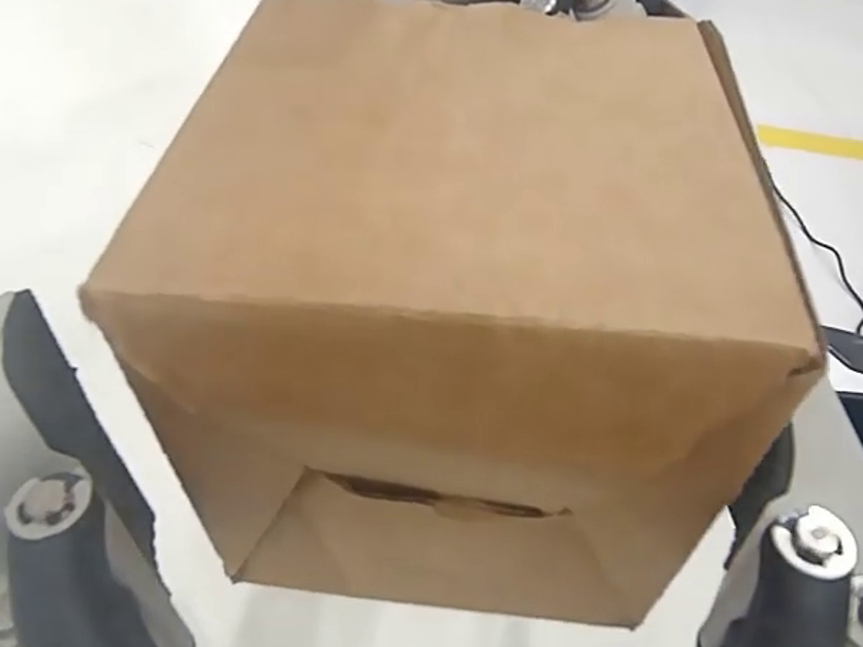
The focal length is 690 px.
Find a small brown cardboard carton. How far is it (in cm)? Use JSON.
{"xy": [453, 307], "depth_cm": 7.9}
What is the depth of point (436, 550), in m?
0.12
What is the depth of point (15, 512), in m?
0.07
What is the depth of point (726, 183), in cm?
9.2
